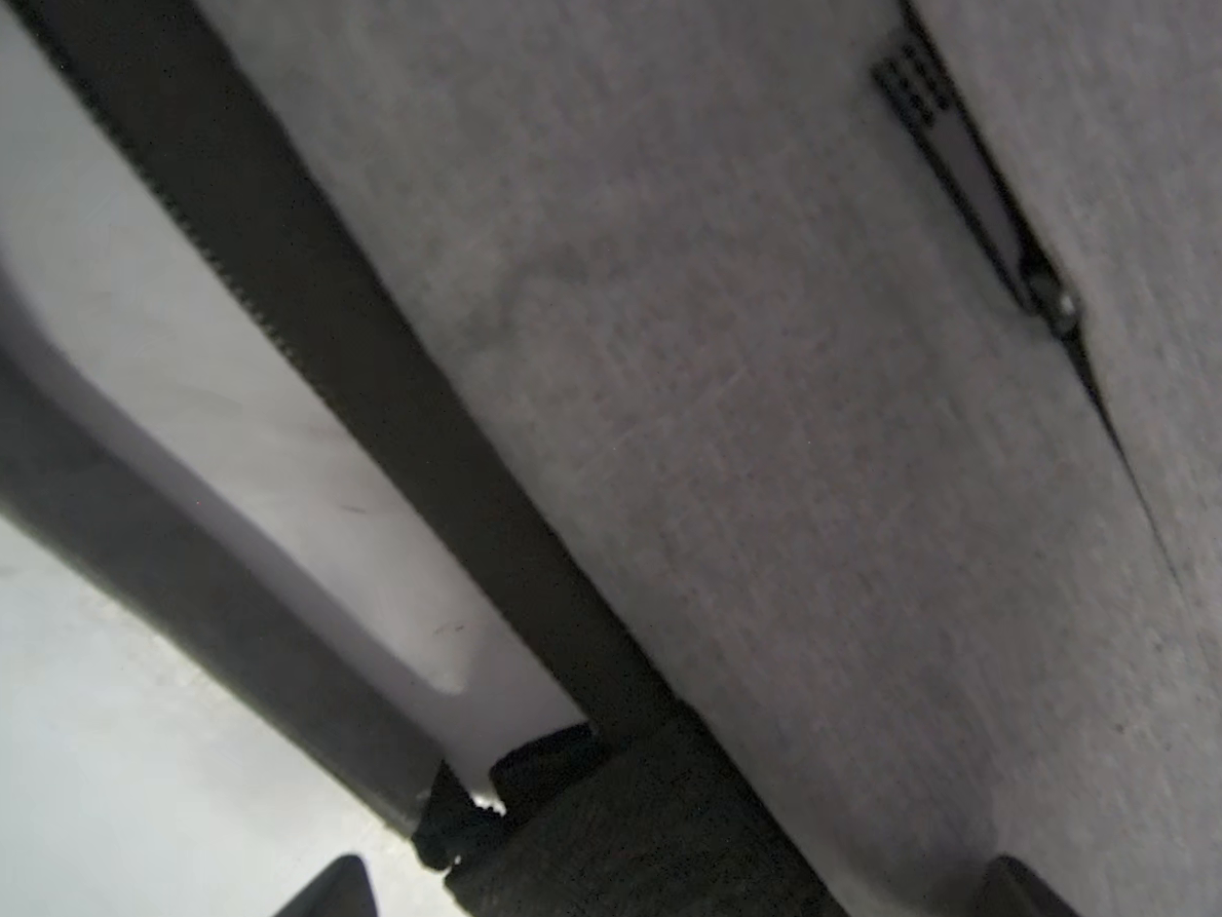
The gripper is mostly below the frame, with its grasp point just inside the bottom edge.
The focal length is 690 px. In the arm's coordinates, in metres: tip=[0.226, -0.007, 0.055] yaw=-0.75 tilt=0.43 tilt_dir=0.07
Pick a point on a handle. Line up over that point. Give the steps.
Handle: at (69, 494)
Where the gripper would land: (683, 876)
Gap right in the picture: about -0.082 m
Gap up in the picture: about 0.052 m
Picture right, in the arm's axes = (cos(yaw), sin(yaw)) = (cos(-0.75), sin(-0.75)) = (0.732, -0.682)
Picture up, in the arm's axes = (-sin(yaw), cos(yaw)) = (0.682, 0.732)
Move = gap right * picture right + gap up * picture up = -0.082 * (0.732, -0.682) + 0.052 * (0.682, 0.732) = (-0.025, 0.094) m
Goal = tip + move = (0.226, -0.007) + (-0.025, 0.094) = (0.201, 0.087) m
Distance to move = sqrt((-0.025)^2 + 0.094^2) = 0.097 m
Lined up to begin with (within 0.02 m)? 0.097 >= 0.02, so no
